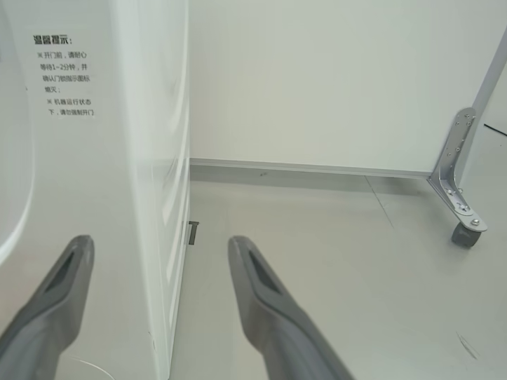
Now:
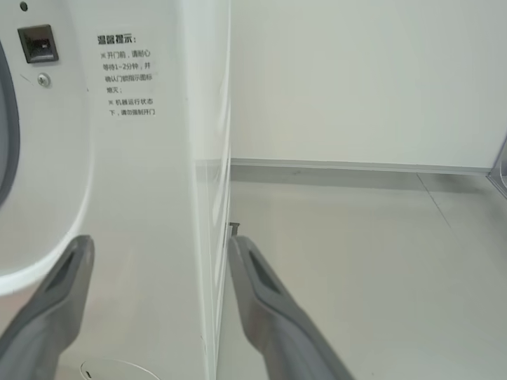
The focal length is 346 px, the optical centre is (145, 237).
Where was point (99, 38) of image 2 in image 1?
[36, 38]
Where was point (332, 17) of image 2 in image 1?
[286, 24]
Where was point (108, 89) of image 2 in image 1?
[46, 88]
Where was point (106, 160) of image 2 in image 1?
[48, 159]
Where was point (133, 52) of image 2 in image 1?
[70, 53]
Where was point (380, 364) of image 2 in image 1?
hidden
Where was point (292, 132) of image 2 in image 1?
[249, 135]
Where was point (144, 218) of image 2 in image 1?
[89, 217]
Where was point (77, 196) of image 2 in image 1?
[22, 194]
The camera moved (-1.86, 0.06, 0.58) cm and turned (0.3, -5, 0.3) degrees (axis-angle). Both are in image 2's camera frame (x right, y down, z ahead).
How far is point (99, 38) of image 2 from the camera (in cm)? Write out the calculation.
Match in image 1: (36, 38)
Lens distortion: small
With the camera's turn undone = (36, 38) rotated by (-0.3, 5, -0.3) degrees = (68, 45)
Disparity in x = 68 - 99 = -31 px
Pixels from centre = 68 - 145 = -77 px
Depth = (focal length · move right - pixels from centre · move ahead) / disparity = (346 · (-1.86) - (-77) · 0.58) / (-31) = (-643.56 - (-44.66)) / (-31) = -598.9 / (-31) = 19.3 cm
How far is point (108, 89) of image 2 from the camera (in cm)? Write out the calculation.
Match in image 1: (46, 88)
Lens distortion: small
With the camera's turn undone = (46, 88) rotated by (-0.3, 5, -0.3) degrees = (77, 94)
Disparity in x = 77 - 108 = -31 px
Pixels from centre = 77 - 145 = -68 px
Depth = (focal length · move right - pixels from centre · move ahead) / disparity = (346 · (-1.86) - (-68) · 0.58) / (-31) = (-643.56 - (-39.44)) / (-31) = -604.12 / (-31) = 19.5 cm
